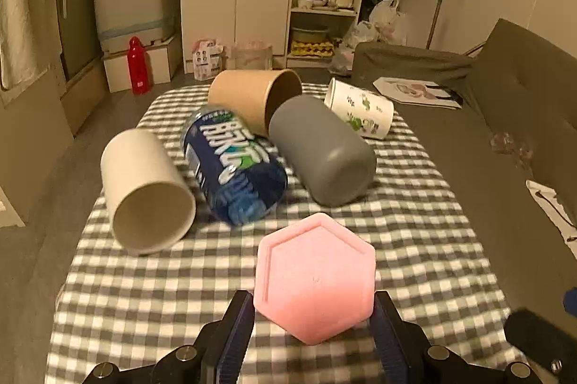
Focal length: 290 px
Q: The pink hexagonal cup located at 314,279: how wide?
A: 5.1 centimetres
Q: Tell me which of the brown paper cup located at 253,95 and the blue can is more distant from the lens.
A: the brown paper cup
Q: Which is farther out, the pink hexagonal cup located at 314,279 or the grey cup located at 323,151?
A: the grey cup
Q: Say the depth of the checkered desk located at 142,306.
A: 18.5 centimetres
